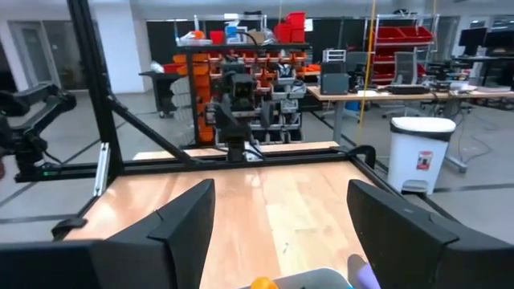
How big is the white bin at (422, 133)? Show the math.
Actual span ≈ 61.1 cm
Opposite edges: (420, 191), (423, 117)
Span in the image = √((423 - 420)² + (191 - 117)²) = 74 px
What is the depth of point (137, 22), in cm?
441.6
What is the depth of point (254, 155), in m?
0.82
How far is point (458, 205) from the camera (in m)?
2.01
